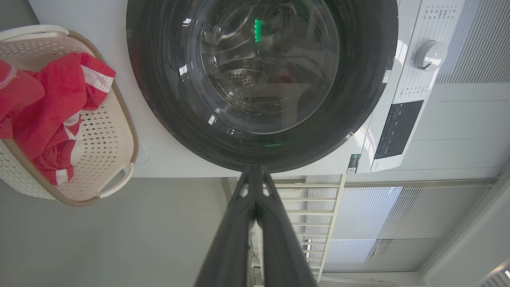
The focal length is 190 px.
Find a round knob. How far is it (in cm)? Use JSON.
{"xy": [428, 55], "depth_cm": 36.4}
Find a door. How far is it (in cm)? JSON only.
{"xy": [159, 99], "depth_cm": 39.9}
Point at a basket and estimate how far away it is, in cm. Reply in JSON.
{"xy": [116, 132], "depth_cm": 47.7}
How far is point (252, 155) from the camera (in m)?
0.476
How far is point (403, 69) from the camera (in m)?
0.394
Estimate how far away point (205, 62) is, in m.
0.416
